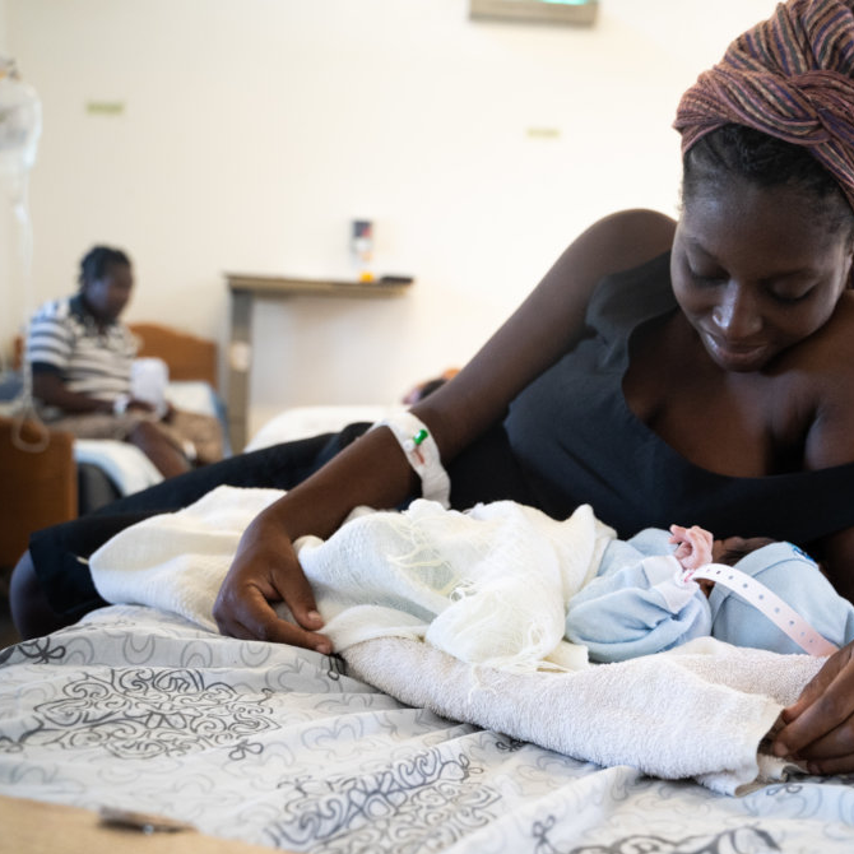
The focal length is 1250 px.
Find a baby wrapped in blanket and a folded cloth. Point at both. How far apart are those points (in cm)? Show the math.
Baby wrapped in blanket: pixel (499, 581), depth ≈ 86.0 cm
Folded cloth: pixel (476, 629), depth ≈ 82.8 cm
Offset across the image ≈ 3.0 cm
Depth offset = 86.0 - 82.8 = 3.2 cm
Straight-line distance = √(offset across the image² + depth offset²) = √(3.0² + 3.2²) = 4.4 cm
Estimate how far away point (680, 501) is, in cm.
102.3
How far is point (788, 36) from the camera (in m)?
0.955
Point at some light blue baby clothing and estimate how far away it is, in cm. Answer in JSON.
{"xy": [685, 612], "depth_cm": 88.1}
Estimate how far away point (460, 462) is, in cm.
119.5
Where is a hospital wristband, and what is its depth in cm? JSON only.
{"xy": [769, 607], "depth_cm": 88.0}
